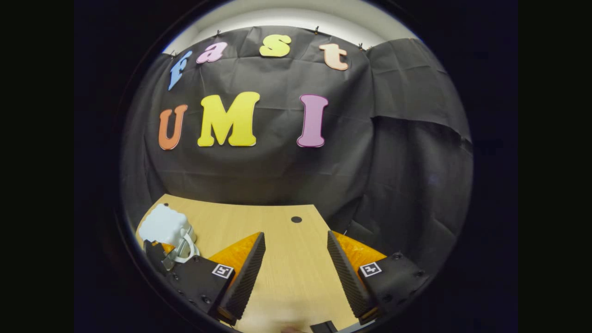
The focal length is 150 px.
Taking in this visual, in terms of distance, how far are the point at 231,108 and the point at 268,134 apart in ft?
0.83

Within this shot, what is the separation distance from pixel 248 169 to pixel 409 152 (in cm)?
89.7

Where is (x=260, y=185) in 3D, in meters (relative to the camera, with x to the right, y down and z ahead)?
(-0.198, 0.107, 0.747)

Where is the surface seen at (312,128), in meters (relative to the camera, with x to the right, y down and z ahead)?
(0.081, -0.227, 0.709)

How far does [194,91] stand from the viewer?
0.54m

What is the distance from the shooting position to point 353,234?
3.075 feet

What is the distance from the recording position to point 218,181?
2.313 ft

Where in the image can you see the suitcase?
(164, 225)

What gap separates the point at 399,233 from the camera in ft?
2.05

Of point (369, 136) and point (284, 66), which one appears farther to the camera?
point (369, 136)

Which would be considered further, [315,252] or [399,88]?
[399,88]

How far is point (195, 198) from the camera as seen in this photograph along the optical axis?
2.339ft

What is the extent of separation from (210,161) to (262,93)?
485mm

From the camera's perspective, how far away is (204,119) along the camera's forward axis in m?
0.60

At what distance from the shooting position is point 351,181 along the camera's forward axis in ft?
2.78

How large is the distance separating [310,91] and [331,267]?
2.991ft

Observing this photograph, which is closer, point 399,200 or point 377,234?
point 399,200

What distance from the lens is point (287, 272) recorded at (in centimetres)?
35.1
